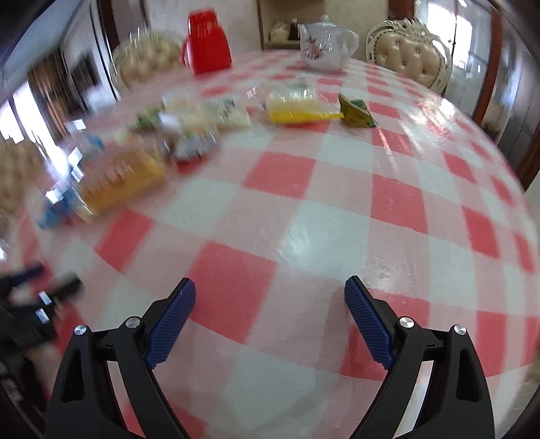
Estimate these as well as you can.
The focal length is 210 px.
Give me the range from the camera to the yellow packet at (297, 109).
0.213 m
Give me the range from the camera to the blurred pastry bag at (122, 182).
0.153 m
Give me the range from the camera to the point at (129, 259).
0.138 m
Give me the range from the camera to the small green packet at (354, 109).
0.205 m
